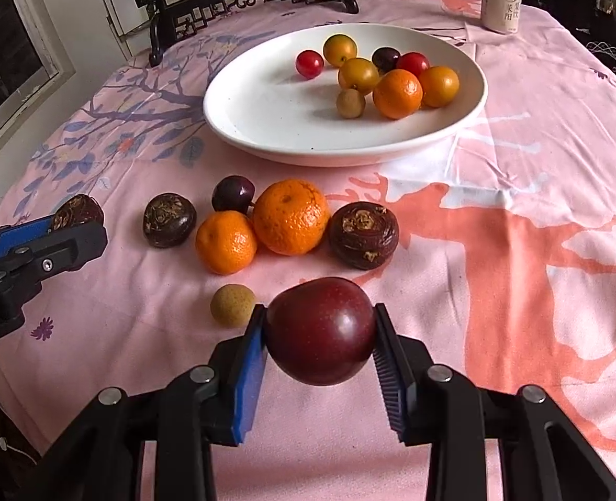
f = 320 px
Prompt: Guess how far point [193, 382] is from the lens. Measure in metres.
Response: 0.074 m

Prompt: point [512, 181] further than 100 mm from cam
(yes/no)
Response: Yes

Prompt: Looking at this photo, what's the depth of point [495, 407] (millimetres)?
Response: 66 mm

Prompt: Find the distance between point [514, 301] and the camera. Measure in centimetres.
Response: 14.8 cm

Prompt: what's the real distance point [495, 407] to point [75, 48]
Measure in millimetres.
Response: 1603 mm

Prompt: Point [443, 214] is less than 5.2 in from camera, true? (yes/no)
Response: No

